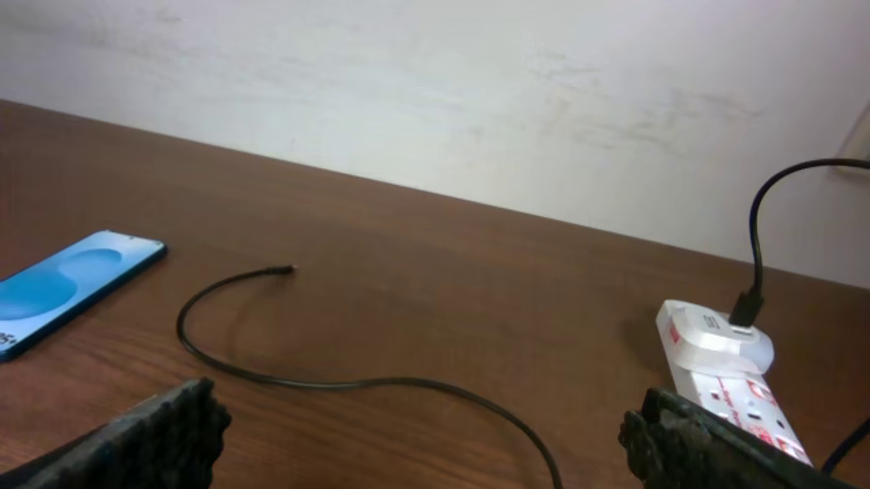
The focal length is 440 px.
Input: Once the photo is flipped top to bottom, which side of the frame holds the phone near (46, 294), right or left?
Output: left
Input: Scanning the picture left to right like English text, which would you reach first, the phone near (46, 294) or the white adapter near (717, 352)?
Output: the phone
